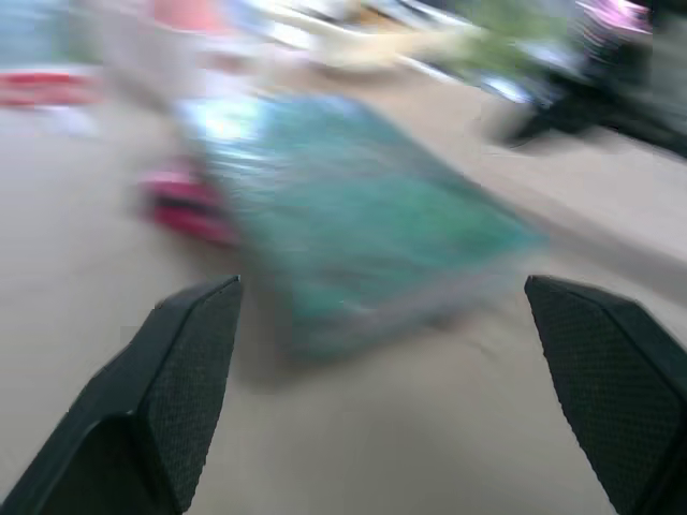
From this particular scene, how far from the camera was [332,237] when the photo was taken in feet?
0.729

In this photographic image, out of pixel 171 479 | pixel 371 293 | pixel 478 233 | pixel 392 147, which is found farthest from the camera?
pixel 392 147

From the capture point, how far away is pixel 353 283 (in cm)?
19.8

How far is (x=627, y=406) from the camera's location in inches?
2.60

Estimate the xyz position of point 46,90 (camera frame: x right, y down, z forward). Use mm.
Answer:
(-300, -172, 425)

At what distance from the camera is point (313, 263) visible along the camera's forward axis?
8.04 inches

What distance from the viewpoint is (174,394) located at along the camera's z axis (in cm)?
6.4

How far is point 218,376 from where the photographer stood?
0.084 meters

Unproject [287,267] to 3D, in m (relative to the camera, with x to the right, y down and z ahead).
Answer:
(-0.026, 0.004, 0.199)

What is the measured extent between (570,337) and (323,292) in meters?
0.120

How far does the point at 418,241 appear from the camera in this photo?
232 millimetres

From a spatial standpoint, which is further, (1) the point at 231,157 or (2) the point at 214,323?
(1) the point at 231,157

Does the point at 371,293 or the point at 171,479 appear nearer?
the point at 171,479

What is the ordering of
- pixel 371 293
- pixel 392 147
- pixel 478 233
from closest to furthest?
pixel 371 293, pixel 478 233, pixel 392 147

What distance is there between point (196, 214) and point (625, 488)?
0.870 ft

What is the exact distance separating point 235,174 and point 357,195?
74 millimetres

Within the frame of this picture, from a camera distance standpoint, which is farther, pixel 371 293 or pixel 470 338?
pixel 470 338

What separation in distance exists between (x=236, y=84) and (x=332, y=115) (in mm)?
160

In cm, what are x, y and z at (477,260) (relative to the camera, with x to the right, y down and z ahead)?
(7.2, 0.0, 22.8)

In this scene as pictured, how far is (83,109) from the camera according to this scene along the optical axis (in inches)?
16.38

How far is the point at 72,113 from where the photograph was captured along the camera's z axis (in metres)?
0.408

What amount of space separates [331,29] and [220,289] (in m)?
0.477
